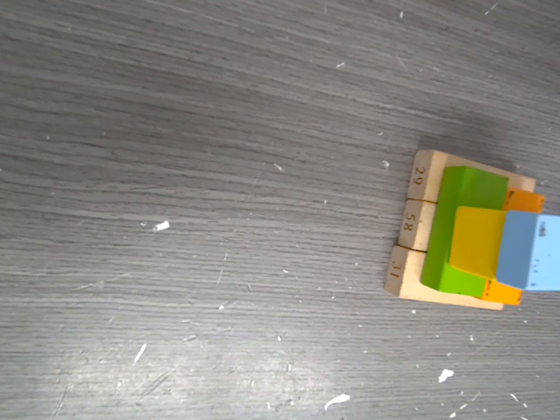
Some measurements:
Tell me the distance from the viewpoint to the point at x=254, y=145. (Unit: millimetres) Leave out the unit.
188
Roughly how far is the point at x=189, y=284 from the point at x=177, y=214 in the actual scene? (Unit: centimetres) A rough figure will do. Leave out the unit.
3
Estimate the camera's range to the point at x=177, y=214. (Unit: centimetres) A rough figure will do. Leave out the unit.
18
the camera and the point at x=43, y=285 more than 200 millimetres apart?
No
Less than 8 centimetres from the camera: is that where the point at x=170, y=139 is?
No
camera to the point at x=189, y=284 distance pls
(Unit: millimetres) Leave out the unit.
182
